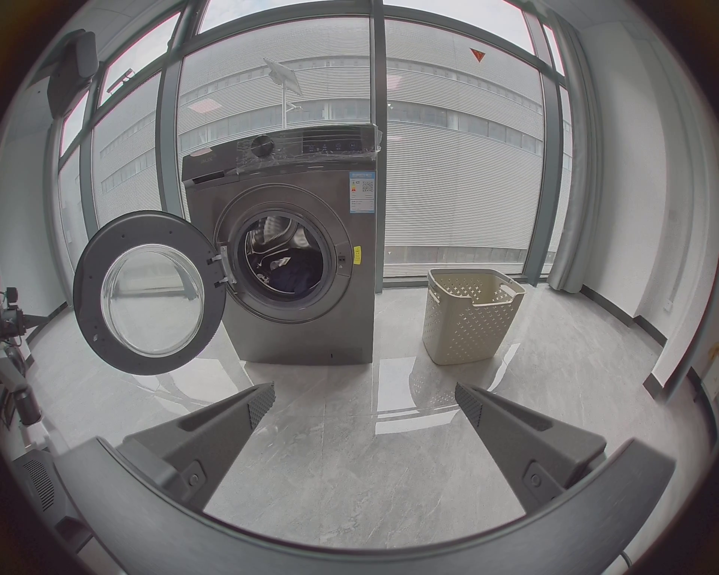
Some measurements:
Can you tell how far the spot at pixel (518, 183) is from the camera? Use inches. 45.7in from the camera.
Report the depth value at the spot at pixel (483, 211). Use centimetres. Depth: 126.6cm.
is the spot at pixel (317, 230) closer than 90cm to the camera Yes.
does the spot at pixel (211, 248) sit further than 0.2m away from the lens Yes.
